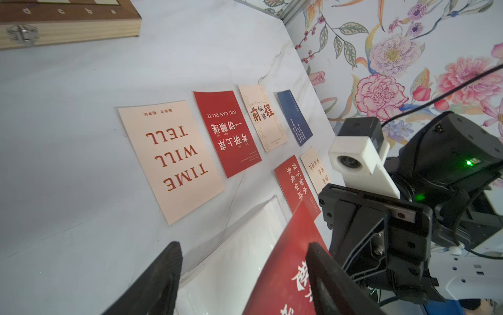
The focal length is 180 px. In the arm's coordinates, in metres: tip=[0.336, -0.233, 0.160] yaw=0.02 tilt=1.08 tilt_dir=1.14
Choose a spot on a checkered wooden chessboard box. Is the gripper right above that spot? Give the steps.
Checkered wooden chessboard box: pixel (42, 22)
Spot straight below the gripper: (166, 248)
Offset right in the image ≈ -0.159 m
Offset up in the image ≈ 0.184 m
Image right, in the arm's axes = (cos(yaw), sin(yaw)) = (cos(0.02), sin(0.02)) = (1.000, 0.020)
Image up, in the arm's axes = (-sin(yaw), cos(yaw)) = (-0.020, 1.000)
Move = offset right × image right + offset up × image up = -0.159 × (1.000, 0.020) + 0.184 × (-0.020, 1.000) = (-0.163, 0.181) m
New position = tip + move = (0.336, -0.233) + (-0.163, 0.181) = (0.173, -0.052) m
Distance to move = √((-0.163)² + 0.181²) = 0.244 m
Lined up (within 0.02 m)? 0.244 ≥ 0.02, so no
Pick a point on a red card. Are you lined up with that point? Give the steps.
Red card: pixel (217, 104)
Spot straight below the gripper: (166, 248)
Offset right in the image ≈ 0.044 m
Offset up in the image ≈ 0.217 m
Image right, in the arm's axes = (cos(yaw), sin(yaw)) = (cos(0.02), sin(0.02)) = (1.000, 0.020)
Image up, in the arm's axes = (-sin(yaw), cos(yaw)) = (-0.020, 1.000)
Move = offset right × image right + offset up × image up = 0.044 × (1.000, 0.020) + 0.217 × (-0.020, 1.000) = (0.040, 0.218) m
New position = tip + move = (0.336, -0.233) + (0.040, 0.218) = (0.376, -0.015) m
Distance to move = √(0.040² + 0.218²) = 0.222 m
Lined up (within 0.02 m)? 0.222 ≥ 0.02, so no
